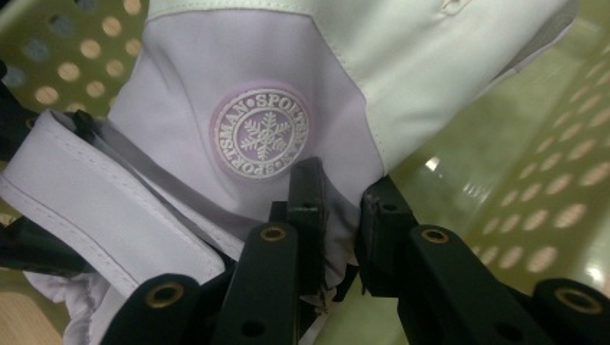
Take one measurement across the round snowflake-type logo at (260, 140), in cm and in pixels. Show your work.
Physical span ≈ 2.3 cm
Edge pixels: (260, 89), (260, 177)
Span in the image = 177 - 89 = 88 px
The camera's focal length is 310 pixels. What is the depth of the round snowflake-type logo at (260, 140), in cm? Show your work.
Distance = focal length · physical span / span in the image = 310 · 2.3 / 88 = 8.1 cm
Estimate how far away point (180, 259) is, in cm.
7.5
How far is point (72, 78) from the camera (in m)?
0.152
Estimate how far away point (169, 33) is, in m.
0.077
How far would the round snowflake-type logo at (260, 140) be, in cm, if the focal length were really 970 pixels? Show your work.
Distance = focal length · physical span / span in the image = 970 · 2.3 / 88 = 25.4 cm
